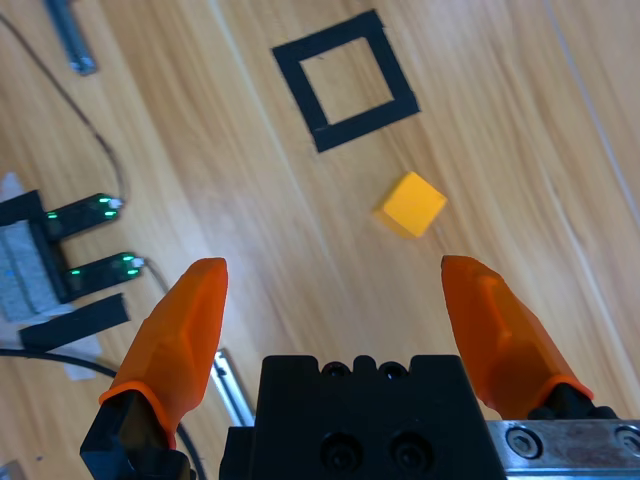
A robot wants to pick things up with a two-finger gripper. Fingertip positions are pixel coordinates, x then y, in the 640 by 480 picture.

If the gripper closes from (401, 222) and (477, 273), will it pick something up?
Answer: No

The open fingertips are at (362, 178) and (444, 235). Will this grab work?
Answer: Yes

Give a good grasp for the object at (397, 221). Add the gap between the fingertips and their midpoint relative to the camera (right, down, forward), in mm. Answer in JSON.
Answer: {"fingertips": [[376, 186], [430, 230]], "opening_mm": 61, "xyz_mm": [72, -34, 340]}

